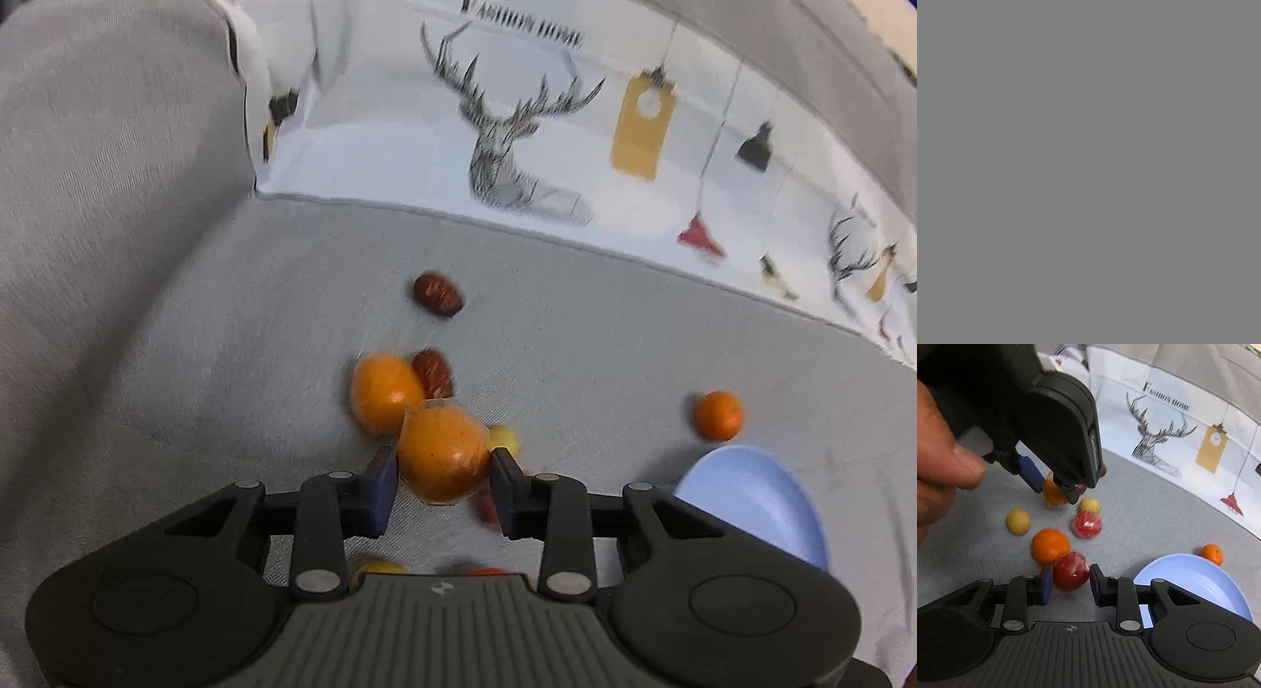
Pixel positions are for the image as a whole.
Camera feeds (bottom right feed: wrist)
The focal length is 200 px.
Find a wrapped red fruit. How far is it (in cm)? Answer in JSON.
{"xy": [1071, 573], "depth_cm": 13.2}
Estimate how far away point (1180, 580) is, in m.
0.20
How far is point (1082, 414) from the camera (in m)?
0.08
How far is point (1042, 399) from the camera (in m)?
0.07
